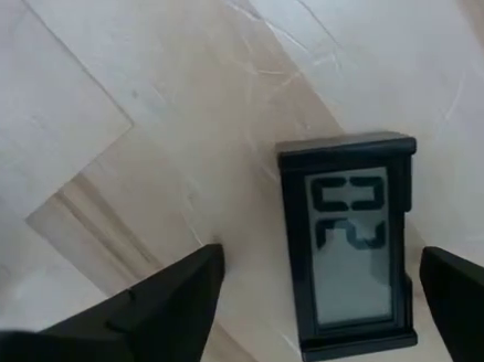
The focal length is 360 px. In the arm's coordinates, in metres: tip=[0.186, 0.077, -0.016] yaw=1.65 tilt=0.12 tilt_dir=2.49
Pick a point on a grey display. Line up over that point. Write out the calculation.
Grey display: pixel (349, 247)
Going straight down, the gripper lands at: (324, 261)
Error right in the image ≈ 0.005 m
Error up in the image ≈ 0.009 m
Image right, in the arm's axes = (cos(yaw), sin(yaw)) = (cos(1.65), sin(1.65)) = (-0.079, 0.997)
Image up, in the arm's axes = (-sin(yaw), cos(yaw)) = (-0.997, -0.079)
Move = error right × image right + error up × image up = 0.005 × (-0.079, 0.997) + 0.009 × (-0.997, -0.079) = (-0.009, 0.004) m
New position = tip + move = (0.186, 0.077) + (-0.009, 0.004) = (0.177, 0.081) m
Length of the move = √((-0.009)² + 0.004²) = 0.010 m
Lined up to begin with (within 0.02 m)? 0.010 < 0.02, so yes
